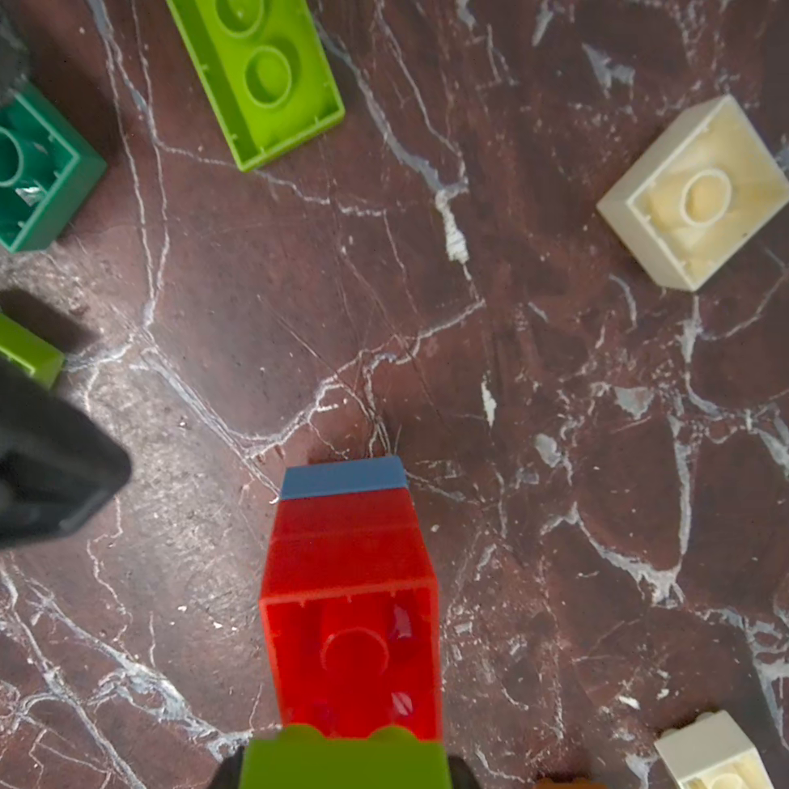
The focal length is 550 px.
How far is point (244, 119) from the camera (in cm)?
15.0
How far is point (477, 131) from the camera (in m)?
0.159
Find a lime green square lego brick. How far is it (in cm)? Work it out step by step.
Location: (252, 44)
Opposite edges: (203, 85), (317, 37)
Apparent size = √((317 - 203)² + (85 - 37)²) = 124 px
Physical size ≈ 3.2 cm
Distance from the camera = focal length × physical size / apparent size = 550 × 3.2 / 124 = 14.2 cm
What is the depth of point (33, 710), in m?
0.234
